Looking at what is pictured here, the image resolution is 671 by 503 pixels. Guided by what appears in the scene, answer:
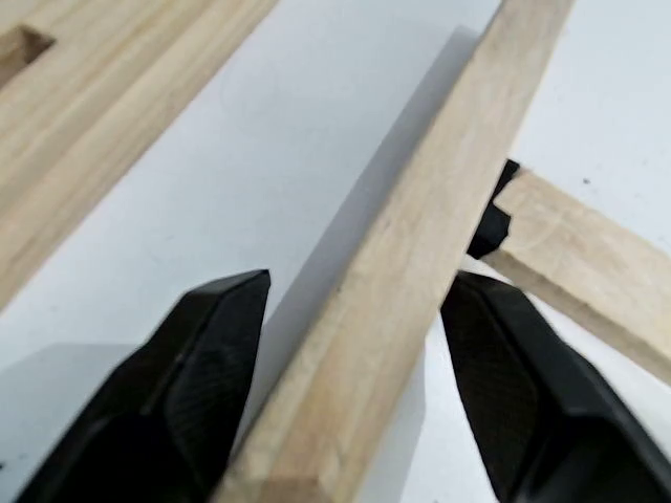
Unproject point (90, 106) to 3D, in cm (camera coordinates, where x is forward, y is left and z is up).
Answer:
(11.4, 8.9, 5.8)

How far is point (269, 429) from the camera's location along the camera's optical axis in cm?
6.2

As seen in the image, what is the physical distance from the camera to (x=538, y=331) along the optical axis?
0.200 feet

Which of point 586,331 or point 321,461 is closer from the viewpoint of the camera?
point 321,461

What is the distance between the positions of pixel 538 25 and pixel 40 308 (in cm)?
19.5

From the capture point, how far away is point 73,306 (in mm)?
102

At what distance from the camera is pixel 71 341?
99 millimetres

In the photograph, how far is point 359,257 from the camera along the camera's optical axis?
78 mm

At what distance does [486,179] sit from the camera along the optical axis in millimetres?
92

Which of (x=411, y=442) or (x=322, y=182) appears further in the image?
(x=322, y=182)

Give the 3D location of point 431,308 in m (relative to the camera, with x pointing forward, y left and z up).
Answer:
(0.078, -0.022, -0.010)

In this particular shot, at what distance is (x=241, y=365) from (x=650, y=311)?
128 mm

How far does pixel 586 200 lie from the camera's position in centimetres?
12.8

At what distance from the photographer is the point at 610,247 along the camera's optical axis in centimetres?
11.0

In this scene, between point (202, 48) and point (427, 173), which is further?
point (202, 48)

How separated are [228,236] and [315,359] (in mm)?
66

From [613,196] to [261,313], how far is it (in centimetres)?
14.6

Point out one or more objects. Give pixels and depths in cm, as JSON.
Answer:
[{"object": "loose leg", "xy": [447, 204], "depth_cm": 8.7}]
